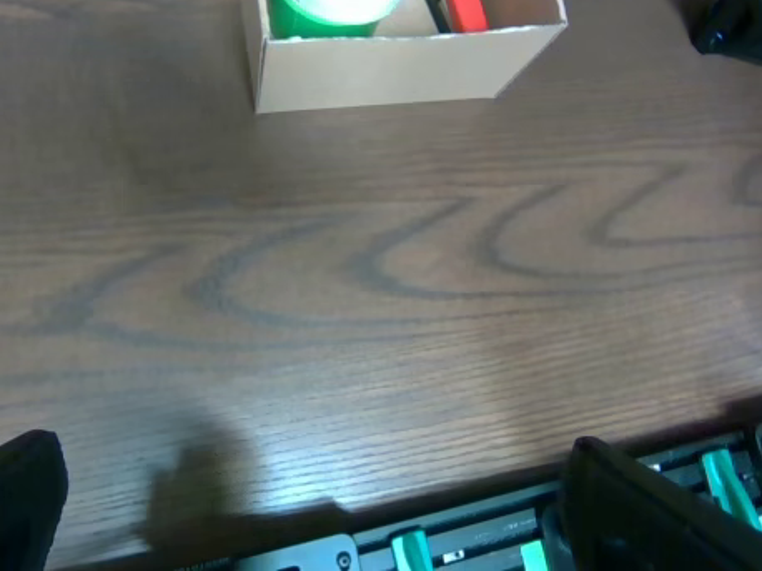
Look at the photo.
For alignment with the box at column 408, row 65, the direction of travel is right.
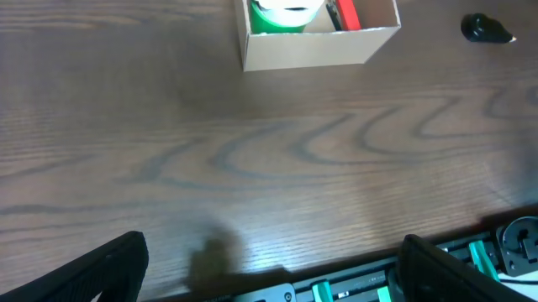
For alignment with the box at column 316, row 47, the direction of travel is right.
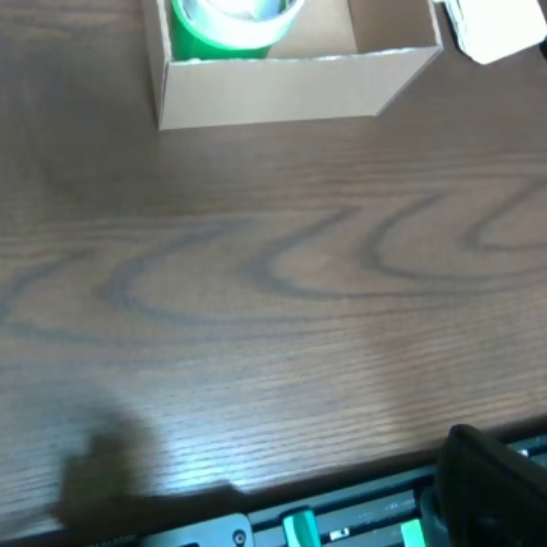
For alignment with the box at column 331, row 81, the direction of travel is right.
